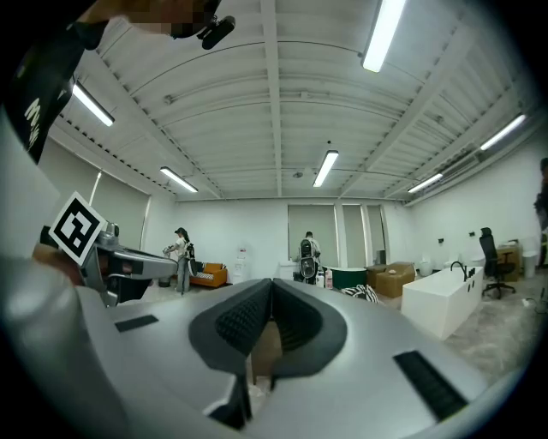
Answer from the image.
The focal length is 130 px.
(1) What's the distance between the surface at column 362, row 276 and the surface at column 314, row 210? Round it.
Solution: approx. 2.3 m
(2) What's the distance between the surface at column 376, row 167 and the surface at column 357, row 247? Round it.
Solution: approx. 2.4 m
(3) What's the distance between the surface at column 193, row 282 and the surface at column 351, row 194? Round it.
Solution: approx. 5.1 m
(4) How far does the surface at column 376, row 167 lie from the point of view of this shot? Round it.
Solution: approx. 2.4 m
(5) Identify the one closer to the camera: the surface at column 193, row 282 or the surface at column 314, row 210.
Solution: the surface at column 193, row 282
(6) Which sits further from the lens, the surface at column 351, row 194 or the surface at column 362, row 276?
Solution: the surface at column 351, row 194
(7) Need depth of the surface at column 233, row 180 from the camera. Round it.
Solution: approx. 3.2 m
